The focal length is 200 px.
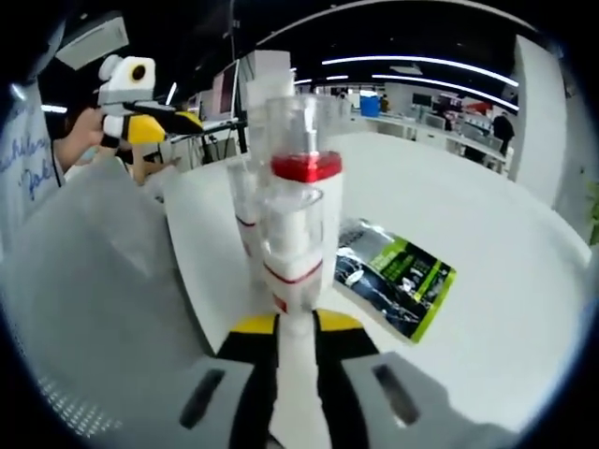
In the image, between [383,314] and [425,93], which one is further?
[425,93]

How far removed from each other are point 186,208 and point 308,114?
1.104 feet

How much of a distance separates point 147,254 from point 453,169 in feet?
2.775

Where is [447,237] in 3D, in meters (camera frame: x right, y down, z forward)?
(0.222, 0.020, 0.228)

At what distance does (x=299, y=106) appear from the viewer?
92 millimetres

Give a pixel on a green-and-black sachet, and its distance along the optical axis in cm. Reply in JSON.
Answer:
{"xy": [398, 277], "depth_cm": 18.1}

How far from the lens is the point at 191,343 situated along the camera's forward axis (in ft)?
0.437

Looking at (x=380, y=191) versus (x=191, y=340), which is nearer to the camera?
(x=191, y=340)

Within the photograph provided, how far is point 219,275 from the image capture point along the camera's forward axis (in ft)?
0.662

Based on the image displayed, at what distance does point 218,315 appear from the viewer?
0.520ft

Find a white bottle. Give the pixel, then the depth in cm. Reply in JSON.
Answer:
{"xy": [294, 256], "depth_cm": 8.5}

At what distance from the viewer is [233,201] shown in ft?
0.471

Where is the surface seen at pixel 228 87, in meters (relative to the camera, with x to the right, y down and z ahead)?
(-0.265, -0.524, 0.589)

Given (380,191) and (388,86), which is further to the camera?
(388,86)

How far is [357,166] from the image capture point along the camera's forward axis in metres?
0.489

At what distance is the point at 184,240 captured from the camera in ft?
0.842

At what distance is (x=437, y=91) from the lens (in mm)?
3213

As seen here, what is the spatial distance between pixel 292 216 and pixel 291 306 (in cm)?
4.9

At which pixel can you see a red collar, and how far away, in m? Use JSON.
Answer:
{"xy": [306, 168], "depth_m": 0.102}

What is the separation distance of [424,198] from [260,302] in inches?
13.61
